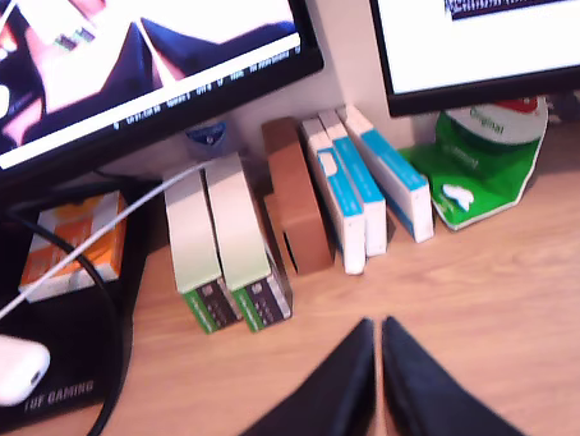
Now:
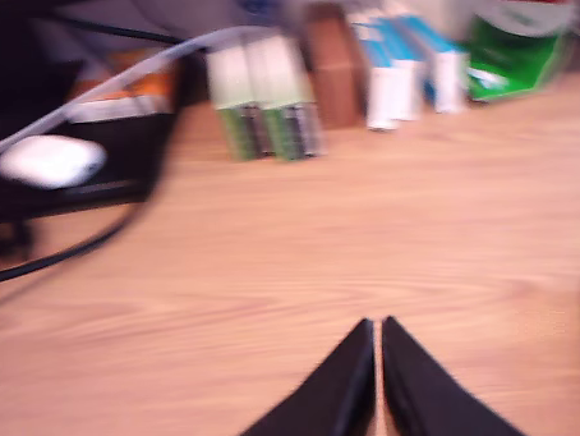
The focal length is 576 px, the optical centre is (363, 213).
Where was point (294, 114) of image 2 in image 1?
[264, 286]
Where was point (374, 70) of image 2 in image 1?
[346, 219]
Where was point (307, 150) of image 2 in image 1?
[280, 315]
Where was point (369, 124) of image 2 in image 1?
[345, 268]
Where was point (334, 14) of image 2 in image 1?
[296, 138]
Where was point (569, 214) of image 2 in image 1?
[567, 385]
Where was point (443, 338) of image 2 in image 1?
out of view
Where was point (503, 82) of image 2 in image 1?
[480, 199]
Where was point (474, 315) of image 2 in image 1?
out of view
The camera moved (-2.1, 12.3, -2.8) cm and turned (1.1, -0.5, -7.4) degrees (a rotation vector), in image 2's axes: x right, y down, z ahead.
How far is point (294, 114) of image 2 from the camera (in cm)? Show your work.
In image 1: (264, 286)
Lens distortion: small
Corrected for the turn = (264, 286) rotated by (-1.1, 0.5, 7.4) degrees = (260, 284)
Parallax in y = 284 - 114 = 170 px
Pixels from centre = 284 - 213 = 71 px
Depth = (focal length * move down - pixels from centre * move ahead) / parallax = (576 * 12.3 - 71 * (-2.8)) / 170 = (7084.8 - (-198.8)) / 170 = 7283.6 / 170 = 42.8 cm
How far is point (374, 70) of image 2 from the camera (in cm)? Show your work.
In image 1: (346, 219)
Lens distortion: small
Corrected for the turn = (346, 219) rotated by (-1.1, 0.5, 7.4) degrees = (350, 228)
Parallax in y = 228 - 70 = 158 px
Pixels from centre = 228 - 213 = 15 px
Depth = (focal length * move down - pixels from centre * move ahead) / parallax = (576 * 12.3 - 15 * (-2.8)) / 158 = (7084.8 - (-42)) / 158 = 7126.8 / 158 = 45.1 cm
